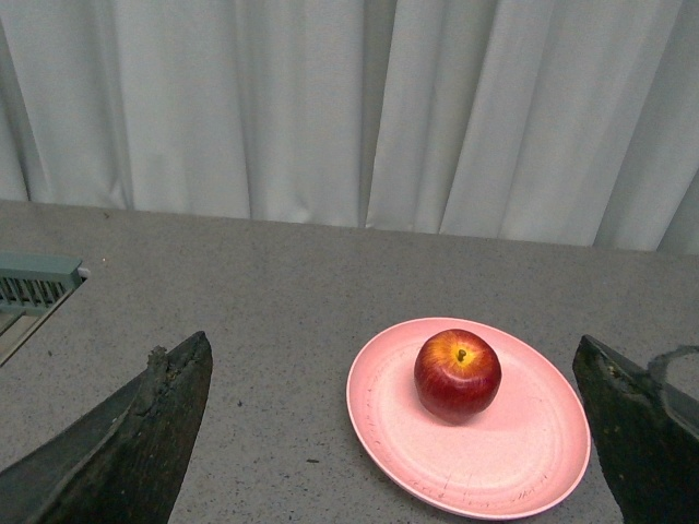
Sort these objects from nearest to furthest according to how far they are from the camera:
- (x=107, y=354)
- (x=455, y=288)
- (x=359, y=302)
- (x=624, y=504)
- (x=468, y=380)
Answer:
(x=624, y=504) < (x=468, y=380) < (x=107, y=354) < (x=359, y=302) < (x=455, y=288)

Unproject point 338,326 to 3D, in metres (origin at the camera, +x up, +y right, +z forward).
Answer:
(-0.071, -0.013, 0.529)

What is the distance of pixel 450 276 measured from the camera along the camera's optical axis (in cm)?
63.6

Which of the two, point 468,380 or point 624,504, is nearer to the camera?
point 624,504

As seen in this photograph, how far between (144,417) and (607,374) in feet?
0.287

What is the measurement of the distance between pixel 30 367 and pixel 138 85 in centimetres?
41.6

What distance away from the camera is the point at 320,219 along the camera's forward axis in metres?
0.746

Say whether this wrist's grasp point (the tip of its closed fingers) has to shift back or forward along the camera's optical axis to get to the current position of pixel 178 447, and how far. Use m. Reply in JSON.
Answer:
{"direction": "back", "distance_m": 0.018}

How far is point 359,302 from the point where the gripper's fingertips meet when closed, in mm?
470

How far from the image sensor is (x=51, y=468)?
2.38 inches

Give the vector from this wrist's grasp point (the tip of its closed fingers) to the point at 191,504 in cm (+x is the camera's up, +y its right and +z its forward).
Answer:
(-16.7, -13.4, 23.8)

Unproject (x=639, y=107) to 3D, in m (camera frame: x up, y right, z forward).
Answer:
(0.230, 0.415, 0.617)

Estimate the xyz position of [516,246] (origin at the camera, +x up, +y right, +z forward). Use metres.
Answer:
(0.037, 0.278, 0.725)

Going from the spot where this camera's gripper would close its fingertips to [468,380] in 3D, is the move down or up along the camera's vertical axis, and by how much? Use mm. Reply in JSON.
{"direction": "down", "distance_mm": 79}

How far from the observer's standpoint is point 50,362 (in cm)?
45.6

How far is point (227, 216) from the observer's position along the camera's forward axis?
2.471 feet

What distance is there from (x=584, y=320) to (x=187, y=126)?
2.087 ft

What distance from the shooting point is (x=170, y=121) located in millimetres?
665

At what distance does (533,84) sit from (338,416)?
51.2 centimetres

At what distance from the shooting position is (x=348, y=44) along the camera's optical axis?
587 millimetres

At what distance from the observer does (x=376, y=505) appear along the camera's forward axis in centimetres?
34.8

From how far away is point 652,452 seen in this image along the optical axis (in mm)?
77

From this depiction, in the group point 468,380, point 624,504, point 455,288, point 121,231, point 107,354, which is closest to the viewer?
point 624,504

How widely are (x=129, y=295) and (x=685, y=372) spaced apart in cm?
68.1

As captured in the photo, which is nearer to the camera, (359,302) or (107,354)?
(107,354)

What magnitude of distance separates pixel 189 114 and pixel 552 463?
645mm

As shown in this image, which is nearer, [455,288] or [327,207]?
[455,288]
